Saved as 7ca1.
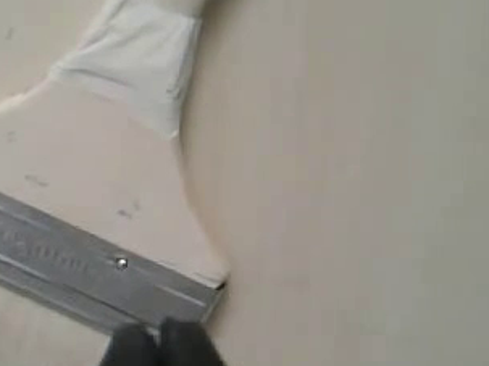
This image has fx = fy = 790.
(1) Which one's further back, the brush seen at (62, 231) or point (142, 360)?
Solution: The brush seen at (62, 231)
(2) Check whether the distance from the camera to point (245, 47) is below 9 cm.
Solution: No
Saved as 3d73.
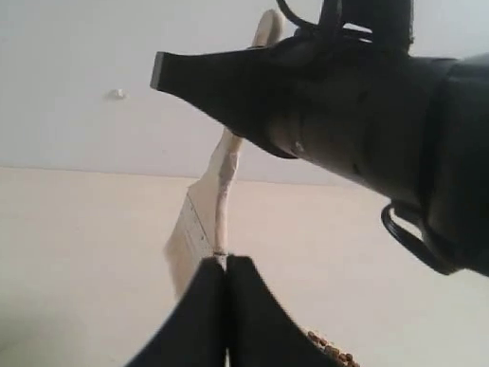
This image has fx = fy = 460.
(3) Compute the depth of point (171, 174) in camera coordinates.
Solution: 76.5 cm
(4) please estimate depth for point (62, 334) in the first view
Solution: 22.4 cm
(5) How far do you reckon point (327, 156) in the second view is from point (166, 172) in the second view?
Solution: 57.8 cm
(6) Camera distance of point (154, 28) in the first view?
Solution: 18.6 cm
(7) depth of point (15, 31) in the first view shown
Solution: 20.4 cm
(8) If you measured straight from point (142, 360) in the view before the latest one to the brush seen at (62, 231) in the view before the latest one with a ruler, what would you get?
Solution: 11.6 cm
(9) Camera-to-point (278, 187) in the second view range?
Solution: 84.6 cm
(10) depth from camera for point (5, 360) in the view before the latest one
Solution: 22.9 cm
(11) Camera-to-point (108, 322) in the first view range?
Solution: 22.1 cm
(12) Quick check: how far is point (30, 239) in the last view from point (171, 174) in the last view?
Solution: 28.7 cm
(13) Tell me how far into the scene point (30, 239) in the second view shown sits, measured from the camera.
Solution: 51.7 cm
